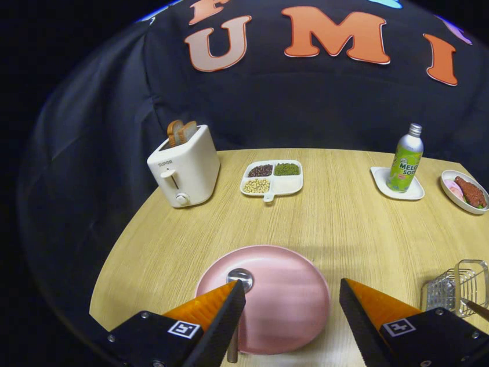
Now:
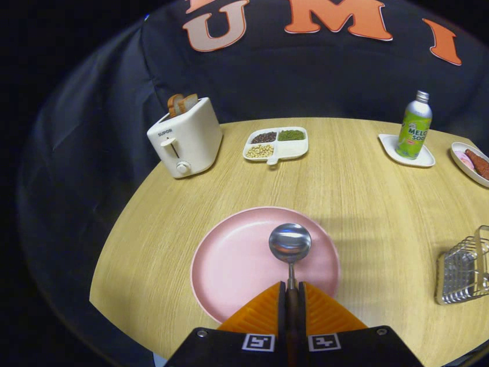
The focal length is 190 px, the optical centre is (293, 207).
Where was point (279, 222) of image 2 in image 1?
[275, 259]
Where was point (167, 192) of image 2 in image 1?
[167, 220]
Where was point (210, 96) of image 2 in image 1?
[208, 123]
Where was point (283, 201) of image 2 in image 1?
[279, 237]
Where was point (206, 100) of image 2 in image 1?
[205, 128]
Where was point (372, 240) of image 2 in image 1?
[361, 273]
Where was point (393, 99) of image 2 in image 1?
[387, 126]
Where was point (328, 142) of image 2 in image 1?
[322, 177]
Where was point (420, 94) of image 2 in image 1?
[412, 127]
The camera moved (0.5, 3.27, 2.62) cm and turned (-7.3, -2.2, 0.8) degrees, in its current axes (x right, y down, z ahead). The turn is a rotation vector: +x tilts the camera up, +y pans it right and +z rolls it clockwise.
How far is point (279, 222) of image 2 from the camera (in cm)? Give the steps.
In image 1: (275, 259)
Lens distortion: too large to triangulate
Estimated depth: about 30.1 cm
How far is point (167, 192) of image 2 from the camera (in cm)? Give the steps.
In image 1: (167, 220)
Lens distortion: too large to triangulate
Estimated depth: about 39.7 cm
